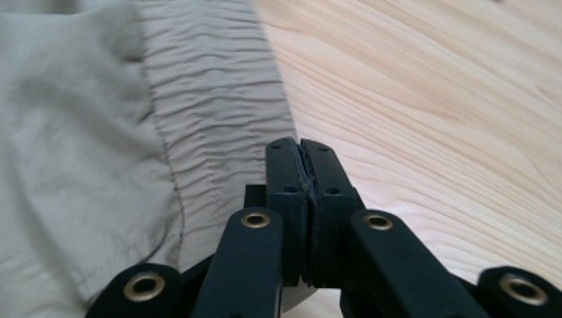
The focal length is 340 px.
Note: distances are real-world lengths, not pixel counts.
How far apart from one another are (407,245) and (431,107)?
16.6 centimetres

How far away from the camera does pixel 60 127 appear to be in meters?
0.160

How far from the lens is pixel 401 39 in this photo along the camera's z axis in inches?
9.10

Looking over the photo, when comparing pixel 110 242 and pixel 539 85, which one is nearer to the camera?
pixel 110 242

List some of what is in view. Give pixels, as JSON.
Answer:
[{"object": "gathered elastic band", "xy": [204, 86]}]

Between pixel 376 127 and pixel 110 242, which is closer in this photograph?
pixel 110 242

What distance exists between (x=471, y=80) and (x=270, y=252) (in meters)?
0.218

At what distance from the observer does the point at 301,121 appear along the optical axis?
0.624ft

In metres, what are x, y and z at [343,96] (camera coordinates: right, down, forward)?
(0.037, -0.037, 0.202)

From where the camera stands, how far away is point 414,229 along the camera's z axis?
173 millimetres

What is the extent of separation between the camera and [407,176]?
0.611 ft

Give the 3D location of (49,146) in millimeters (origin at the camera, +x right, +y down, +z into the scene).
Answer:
(-110, -6, 155)

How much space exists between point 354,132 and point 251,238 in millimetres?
138

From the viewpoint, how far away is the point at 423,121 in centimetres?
20.5

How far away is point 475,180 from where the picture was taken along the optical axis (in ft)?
0.631

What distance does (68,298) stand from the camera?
0.390 ft

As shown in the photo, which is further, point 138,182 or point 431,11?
point 431,11

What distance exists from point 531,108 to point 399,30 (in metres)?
0.098
